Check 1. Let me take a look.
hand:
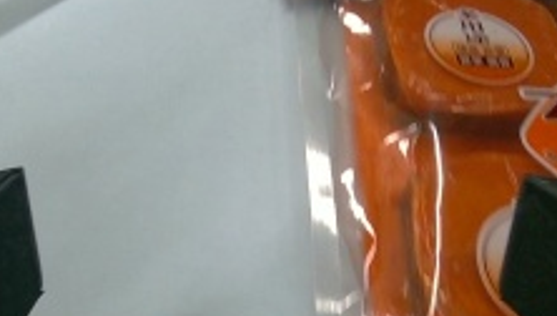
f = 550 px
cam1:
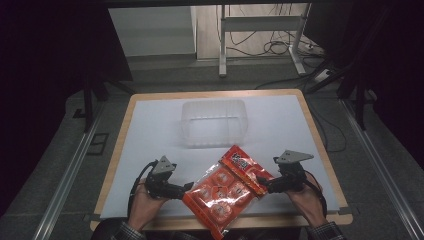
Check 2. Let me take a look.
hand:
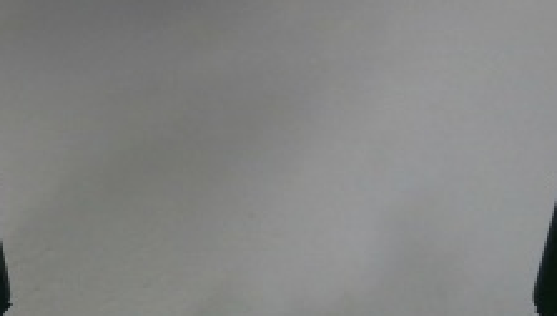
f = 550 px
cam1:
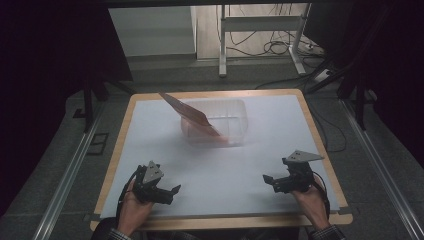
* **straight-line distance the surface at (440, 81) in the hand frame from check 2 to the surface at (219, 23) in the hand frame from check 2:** 7.8 centimetres
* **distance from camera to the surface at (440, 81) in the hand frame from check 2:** 18.1 centimetres
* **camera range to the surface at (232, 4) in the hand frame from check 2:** 20.5 centimetres
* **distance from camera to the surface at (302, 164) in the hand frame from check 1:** 17.8 centimetres
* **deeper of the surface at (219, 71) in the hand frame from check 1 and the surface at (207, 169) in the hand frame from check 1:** the surface at (219, 71) in the hand frame from check 1
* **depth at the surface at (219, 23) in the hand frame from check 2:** 19.9 centimetres
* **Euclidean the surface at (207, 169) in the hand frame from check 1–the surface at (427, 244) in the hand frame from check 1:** 6.9 centimetres
